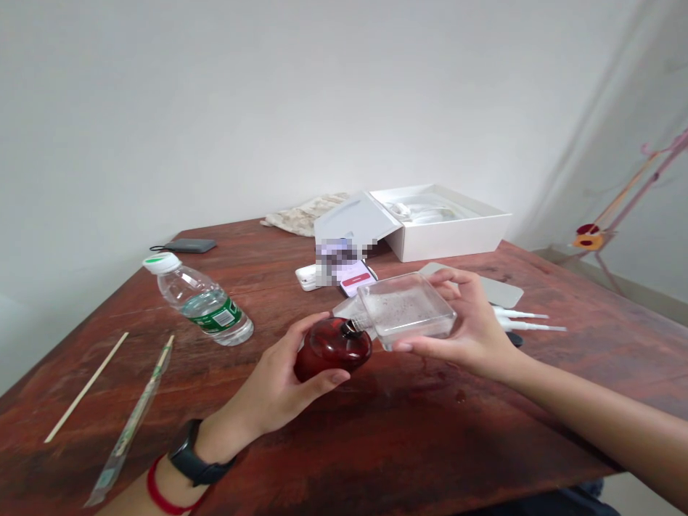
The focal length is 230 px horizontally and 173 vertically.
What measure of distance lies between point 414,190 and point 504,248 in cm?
34.0

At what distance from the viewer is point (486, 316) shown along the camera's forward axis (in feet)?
0.68

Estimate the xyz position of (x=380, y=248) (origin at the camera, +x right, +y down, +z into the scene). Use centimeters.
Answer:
(9.0, -3.0, 56.7)

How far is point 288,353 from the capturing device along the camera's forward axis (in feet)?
0.76

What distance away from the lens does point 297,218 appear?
749 mm

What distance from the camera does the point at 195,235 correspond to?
812mm

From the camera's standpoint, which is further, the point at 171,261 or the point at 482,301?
the point at 171,261

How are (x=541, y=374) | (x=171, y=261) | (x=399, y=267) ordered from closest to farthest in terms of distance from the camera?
(x=541, y=374) → (x=171, y=261) → (x=399, y=267)

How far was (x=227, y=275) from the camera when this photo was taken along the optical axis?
0.55m

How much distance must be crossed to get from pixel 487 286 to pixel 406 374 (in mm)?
234

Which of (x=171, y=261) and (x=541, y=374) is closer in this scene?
(x=541, y=374)

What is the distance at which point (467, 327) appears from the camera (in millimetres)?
209

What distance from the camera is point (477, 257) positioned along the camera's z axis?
0.52m

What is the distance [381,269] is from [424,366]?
0.26 metres

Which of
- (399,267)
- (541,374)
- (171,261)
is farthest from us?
(399,267)

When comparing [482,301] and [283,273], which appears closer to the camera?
[482,301]

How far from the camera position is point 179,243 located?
2.306 ft

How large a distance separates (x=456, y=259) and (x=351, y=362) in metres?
0.40

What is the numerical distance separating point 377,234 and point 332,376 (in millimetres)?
338

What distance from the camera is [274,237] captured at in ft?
2.39

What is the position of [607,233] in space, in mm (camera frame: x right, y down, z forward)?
(1141, -141, 1033)

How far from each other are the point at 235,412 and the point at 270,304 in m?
0.25

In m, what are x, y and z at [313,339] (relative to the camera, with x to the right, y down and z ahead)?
(-0.032, 0.110, 0.228)
